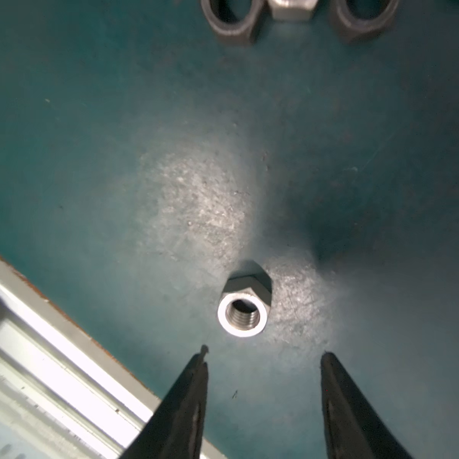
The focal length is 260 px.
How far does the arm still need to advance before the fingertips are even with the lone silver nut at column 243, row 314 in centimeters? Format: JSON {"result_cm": 3.4}
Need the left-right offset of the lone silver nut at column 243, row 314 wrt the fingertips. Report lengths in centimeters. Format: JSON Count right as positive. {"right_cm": -0.8}
